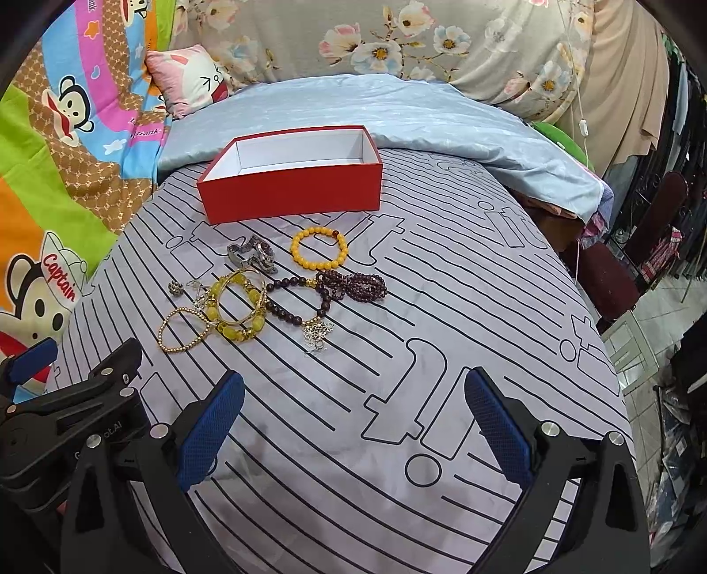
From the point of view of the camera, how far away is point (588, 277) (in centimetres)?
67.6

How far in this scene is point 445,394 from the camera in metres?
0.192

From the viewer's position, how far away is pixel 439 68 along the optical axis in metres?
0.867

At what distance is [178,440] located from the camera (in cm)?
6.1

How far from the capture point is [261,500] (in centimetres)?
13.8

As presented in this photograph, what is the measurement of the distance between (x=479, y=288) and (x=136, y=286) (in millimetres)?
388

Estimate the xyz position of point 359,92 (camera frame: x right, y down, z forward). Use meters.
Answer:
(0.018, -0.729, 0.777)

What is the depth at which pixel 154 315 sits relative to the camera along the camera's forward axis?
0.231 meters

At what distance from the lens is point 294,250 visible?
0.925 feet

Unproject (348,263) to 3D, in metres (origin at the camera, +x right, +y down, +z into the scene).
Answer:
(-0.006, -0.034, 0.278)

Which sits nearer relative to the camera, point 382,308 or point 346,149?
point 382,308

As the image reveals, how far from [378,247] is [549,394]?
228mm

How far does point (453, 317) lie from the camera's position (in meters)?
0.238

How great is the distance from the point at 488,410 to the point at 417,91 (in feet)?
3.779

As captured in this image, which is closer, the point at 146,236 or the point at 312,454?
the point at 312,454

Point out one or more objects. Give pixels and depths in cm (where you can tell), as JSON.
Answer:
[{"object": "small brooch", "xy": [176, 287], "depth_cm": 24.2}, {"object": "silver watch", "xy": [254, 255], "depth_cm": 27.2}, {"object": "dark stool", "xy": [614, 282]}, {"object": "gold bead bracelet", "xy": [183, 331]}, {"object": "orange bead bracelet", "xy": [318, 247]}]

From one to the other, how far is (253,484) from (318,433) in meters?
0.062

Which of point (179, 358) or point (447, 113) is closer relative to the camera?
point (179, 358)
